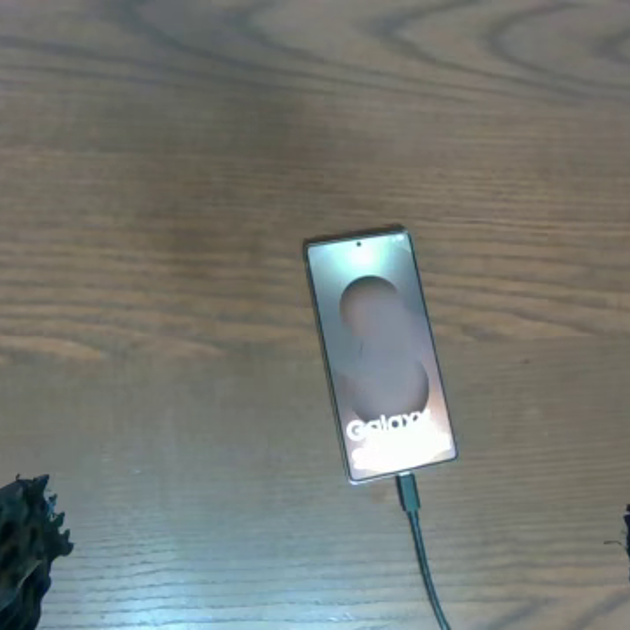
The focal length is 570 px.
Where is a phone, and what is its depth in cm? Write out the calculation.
Position in the image: (364, 279)
Edges: (354, 233), (403, 471)
Size in pixels = sqrt((403 - 354)**2 + (471 - 233)**2) = 243 px
Actual size ~ 16.4 cm
Depth = focal length * actual size / size in pixels = 570 * 16.4 / 243 = 38.5 cm
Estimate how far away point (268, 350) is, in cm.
38.0
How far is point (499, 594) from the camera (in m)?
0.38
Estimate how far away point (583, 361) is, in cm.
42.1
